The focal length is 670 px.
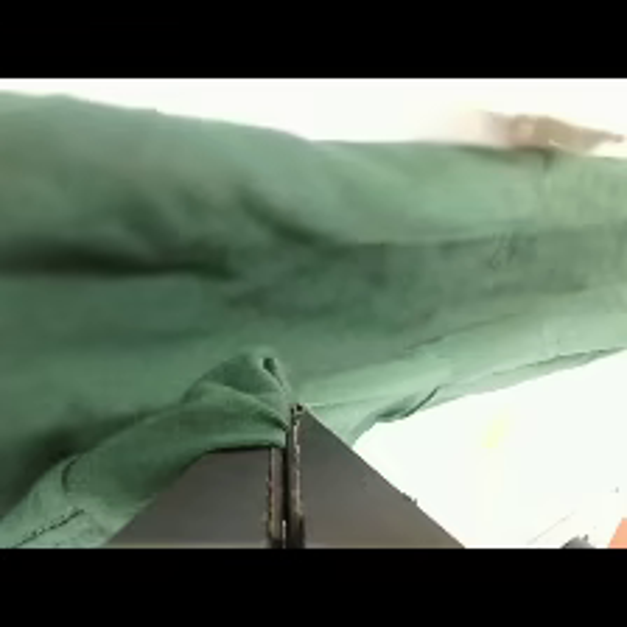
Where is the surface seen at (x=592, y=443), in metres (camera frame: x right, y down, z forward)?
(0.308, 0.123, 0.691)

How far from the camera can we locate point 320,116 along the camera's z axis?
0.896ft

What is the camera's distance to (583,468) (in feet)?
2.309

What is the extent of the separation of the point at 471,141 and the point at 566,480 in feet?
1.508

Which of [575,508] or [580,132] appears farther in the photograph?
[575,508]

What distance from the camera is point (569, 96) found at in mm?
392

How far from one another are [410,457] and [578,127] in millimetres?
233

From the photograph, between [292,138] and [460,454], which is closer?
[292,138]

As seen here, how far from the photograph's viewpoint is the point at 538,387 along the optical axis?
21.25 inches

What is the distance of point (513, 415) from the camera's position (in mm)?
530

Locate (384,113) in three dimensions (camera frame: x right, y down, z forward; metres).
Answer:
(0.041, -0.094, 0.298)

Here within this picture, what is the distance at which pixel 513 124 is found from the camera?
1.202ft

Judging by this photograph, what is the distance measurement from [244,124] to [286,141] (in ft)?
0.067

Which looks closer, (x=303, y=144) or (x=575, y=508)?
(x=303, y=144)

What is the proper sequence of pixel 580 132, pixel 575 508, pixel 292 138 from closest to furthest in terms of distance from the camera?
pixel 292 138
pixel 580 132
pixel 575 508

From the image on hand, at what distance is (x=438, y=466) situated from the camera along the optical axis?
47.8 centimetres

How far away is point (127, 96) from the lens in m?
0.215

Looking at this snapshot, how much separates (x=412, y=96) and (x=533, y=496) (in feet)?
1.517

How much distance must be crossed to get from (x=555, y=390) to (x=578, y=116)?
24.5 cm

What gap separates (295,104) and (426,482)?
306 mm

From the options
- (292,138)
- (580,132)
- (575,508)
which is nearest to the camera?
(292,138)

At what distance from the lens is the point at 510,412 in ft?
1.718

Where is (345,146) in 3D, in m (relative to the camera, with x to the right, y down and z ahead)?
(0.023, -0.076, 0.287)
